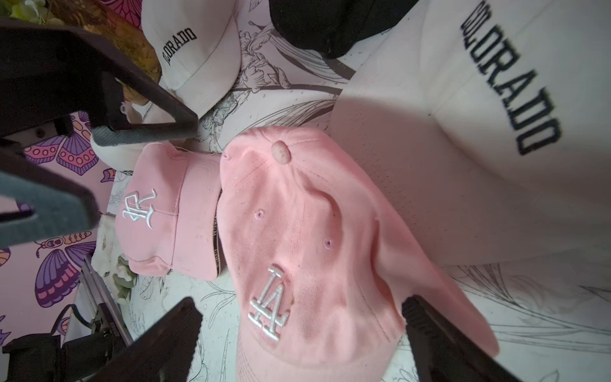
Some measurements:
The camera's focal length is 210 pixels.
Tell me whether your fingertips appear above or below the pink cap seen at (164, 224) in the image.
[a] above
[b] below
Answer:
b
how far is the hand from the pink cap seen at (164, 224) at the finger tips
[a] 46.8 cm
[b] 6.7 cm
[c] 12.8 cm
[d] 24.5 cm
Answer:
d
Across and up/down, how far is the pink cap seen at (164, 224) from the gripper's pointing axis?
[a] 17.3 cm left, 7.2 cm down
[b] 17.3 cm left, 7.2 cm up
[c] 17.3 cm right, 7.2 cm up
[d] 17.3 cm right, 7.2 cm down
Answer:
a
